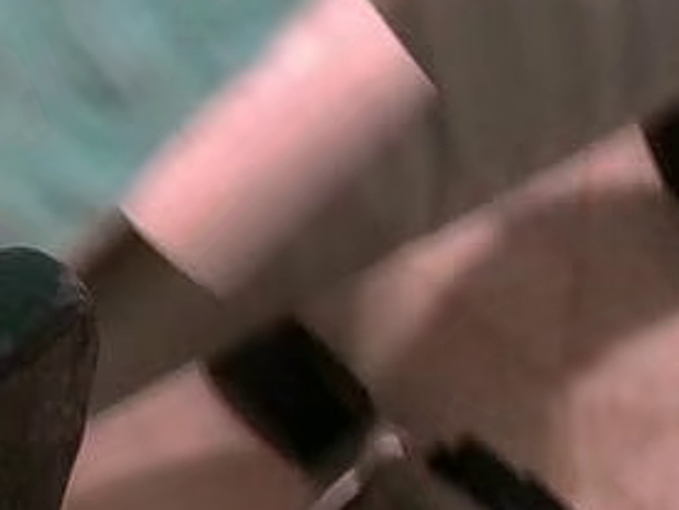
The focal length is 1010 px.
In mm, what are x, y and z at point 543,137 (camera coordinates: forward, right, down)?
(242, 49, -28)

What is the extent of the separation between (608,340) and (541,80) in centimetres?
49.5

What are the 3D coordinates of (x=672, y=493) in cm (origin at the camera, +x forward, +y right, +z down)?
(70.9, 23.4, 16.8)

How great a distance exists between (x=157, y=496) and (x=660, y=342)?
355 mm

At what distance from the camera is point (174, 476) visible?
0.67m

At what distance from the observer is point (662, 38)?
0.23 meters

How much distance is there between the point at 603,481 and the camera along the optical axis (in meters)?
0.70

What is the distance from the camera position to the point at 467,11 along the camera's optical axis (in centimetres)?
20.1

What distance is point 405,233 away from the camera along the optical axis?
241mm

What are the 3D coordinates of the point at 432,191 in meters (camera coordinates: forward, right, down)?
(0.233, 0.021, -0.014)

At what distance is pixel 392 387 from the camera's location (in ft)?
2.21

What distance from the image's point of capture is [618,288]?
0.69 meters

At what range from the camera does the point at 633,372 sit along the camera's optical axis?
69.4cm

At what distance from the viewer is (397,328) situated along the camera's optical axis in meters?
0.67
